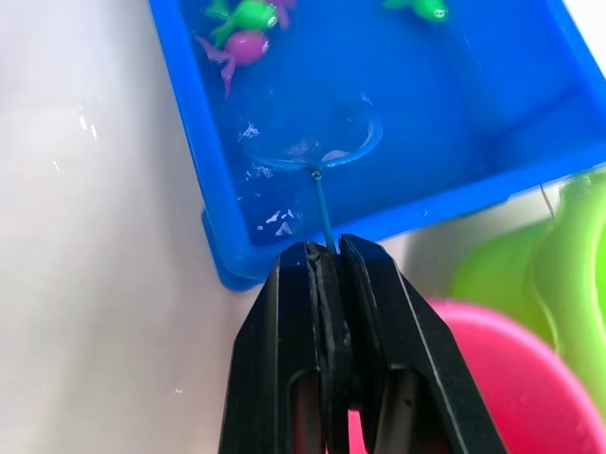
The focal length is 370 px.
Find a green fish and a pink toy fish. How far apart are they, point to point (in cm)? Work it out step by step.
Green fish: pixel (253, 14), depth ≈ 19.7 cm
Pink toy fish: pixel (244, 46), depth ≈ 19.8 cm
Offset across the image ≈ 1.8 cm
Depth offset = 19.8 - 19.7 = 0.1 cm
Total distance = sqrt(offset across the image^2 + depth offset^2) = sqrt(1.8^2 + 0.1^2) = 1.8 cm
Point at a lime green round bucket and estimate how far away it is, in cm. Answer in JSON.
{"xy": [540, 273], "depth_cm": 15.6}
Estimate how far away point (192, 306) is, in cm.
18.8
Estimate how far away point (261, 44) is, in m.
0.203
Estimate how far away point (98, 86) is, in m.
0.207
